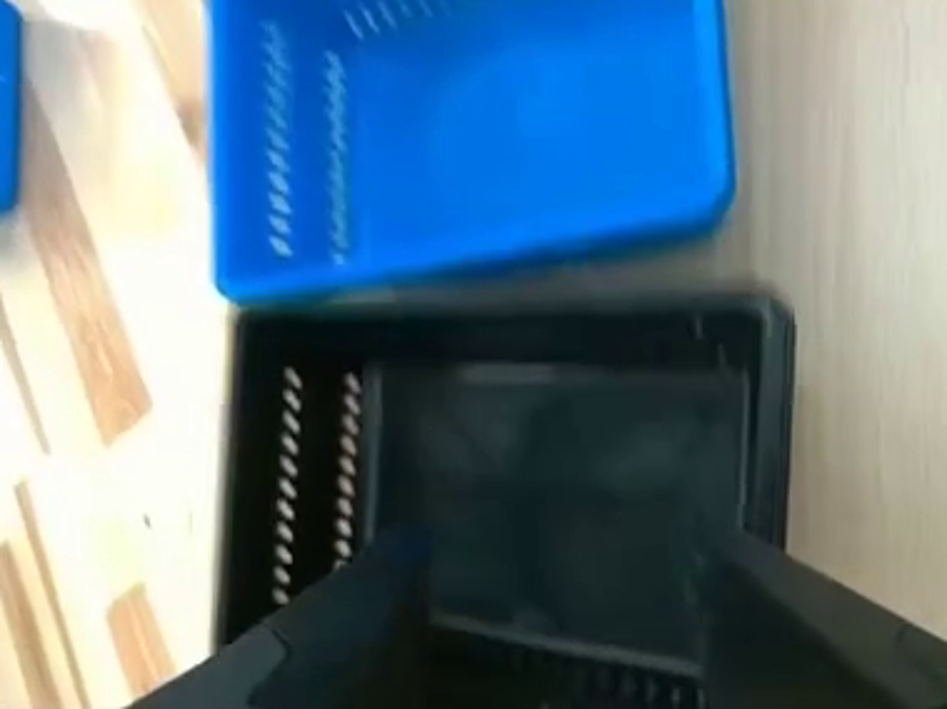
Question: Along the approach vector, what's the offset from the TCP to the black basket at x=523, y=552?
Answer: 133 millimetres

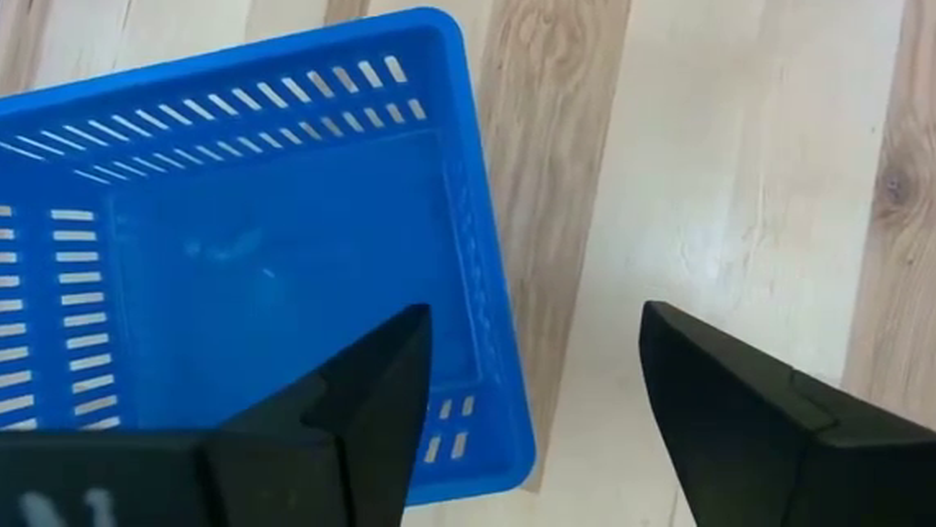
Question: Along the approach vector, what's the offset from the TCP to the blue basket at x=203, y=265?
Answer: 73 millimetres

